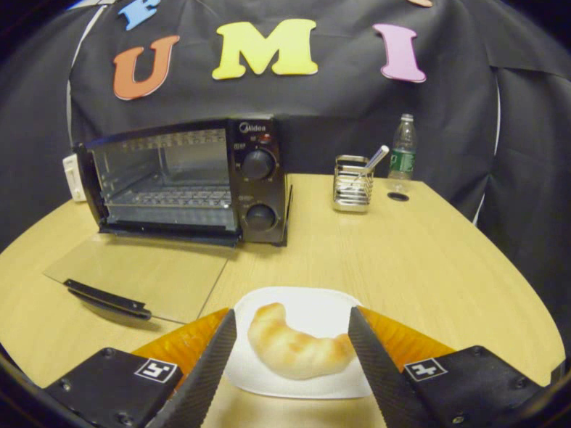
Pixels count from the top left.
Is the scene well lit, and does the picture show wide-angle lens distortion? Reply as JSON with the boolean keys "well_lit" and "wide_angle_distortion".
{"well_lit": true, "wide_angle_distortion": true}
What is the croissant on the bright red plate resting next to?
The plate under the croissant is white, not red, and it sits between the two gripper fingers.
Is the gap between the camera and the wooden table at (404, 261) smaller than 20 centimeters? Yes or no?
No.
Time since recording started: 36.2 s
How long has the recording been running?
The recording has been running for 36.2 seconds.
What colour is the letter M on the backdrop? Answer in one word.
Yellow
